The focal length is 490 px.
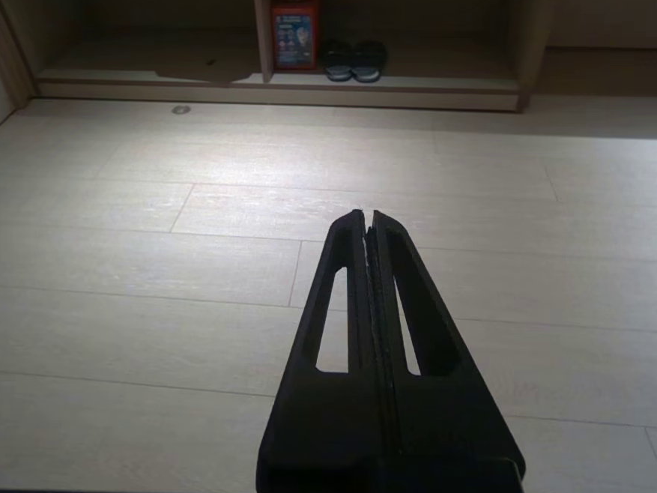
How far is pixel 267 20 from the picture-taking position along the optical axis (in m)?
1.45

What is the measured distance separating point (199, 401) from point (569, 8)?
1840 millimetres

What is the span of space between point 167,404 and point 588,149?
1.27 m

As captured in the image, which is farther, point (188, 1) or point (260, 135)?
point (188, 1)

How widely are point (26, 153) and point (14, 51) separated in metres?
0.38

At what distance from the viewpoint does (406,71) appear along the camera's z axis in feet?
5.21

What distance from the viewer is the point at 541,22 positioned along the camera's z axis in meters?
1.35

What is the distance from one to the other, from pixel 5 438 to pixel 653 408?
1061 mm

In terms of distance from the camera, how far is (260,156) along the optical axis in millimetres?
1367

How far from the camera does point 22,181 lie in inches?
50.98

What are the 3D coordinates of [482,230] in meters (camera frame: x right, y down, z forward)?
(0.357, -0.038, 1.129)

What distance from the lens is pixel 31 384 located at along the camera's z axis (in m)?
0.85

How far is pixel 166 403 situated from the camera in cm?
82.1

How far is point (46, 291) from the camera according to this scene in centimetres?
100.8

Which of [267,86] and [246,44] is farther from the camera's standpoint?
[246,44]

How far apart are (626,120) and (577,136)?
199 millimetres

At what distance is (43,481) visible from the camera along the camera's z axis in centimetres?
70.1

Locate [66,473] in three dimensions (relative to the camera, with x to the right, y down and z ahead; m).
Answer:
(-0.403, 0.348, 0.736)

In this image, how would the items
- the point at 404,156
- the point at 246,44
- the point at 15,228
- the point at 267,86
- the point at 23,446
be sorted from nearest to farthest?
the point at 23,446 < the point at 15,228 < the point at 404,156 < the point at 267,86 < the point at 246,44

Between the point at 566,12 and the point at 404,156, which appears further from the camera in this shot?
the point at 566,12

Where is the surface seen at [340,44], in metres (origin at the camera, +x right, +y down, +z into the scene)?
(0.041, -0.701, 1.687)

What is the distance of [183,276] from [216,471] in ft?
1.42

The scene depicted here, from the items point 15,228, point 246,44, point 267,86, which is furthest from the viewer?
point 246,44
